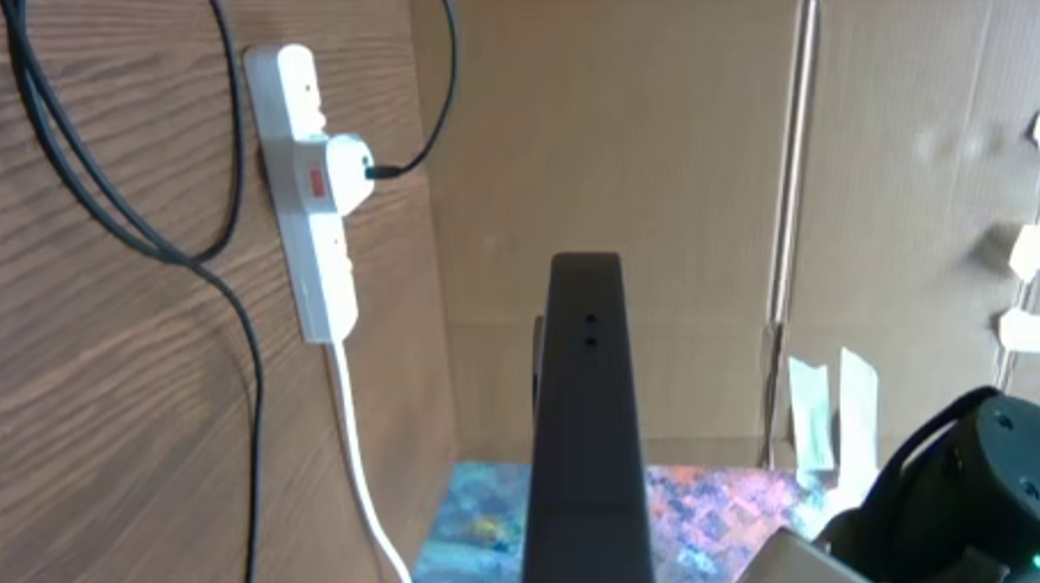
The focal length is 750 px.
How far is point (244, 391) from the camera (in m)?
0.481
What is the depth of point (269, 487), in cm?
51.8
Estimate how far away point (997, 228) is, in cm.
91.5
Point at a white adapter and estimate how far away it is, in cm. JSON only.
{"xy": [315, 161], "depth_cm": 49.0}
